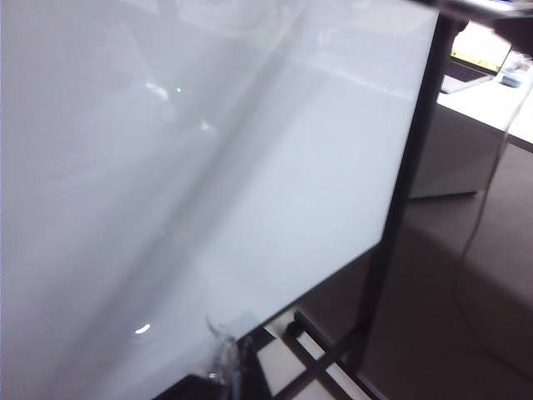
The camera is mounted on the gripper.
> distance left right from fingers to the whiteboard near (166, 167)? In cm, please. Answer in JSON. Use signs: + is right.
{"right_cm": -9.5}
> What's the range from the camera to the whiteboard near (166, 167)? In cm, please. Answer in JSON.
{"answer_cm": 36.2}
